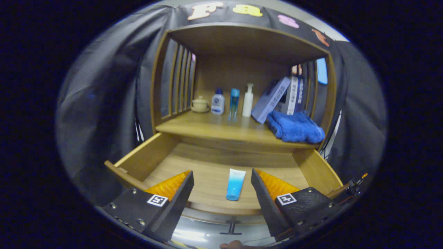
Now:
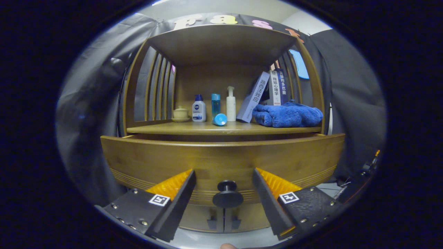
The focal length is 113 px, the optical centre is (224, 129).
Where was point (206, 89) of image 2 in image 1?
[226, 81]
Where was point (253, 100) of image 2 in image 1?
[270, 105]
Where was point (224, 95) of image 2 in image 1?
[243, 91]
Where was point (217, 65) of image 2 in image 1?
[240, 62]
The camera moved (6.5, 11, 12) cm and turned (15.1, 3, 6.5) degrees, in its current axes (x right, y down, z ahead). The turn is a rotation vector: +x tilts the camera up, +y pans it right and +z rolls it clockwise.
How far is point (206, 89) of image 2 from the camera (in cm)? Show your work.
In image 1: (226, 81)
Lens distortion: too large to triangulate
Depth by eye ≈ 58.0 cm
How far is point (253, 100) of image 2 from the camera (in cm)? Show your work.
In image 1: (270, 105)
Lens distortion: too large to triangulate
Depth by eye ≈ 40.4 cm
